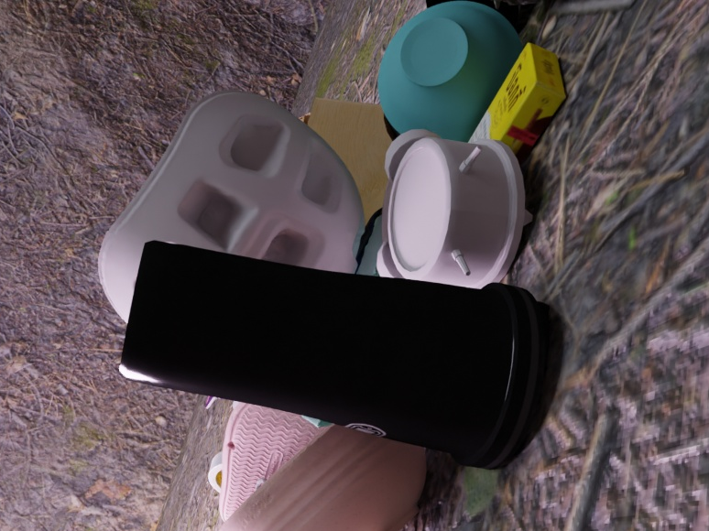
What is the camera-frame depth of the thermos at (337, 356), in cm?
45.6
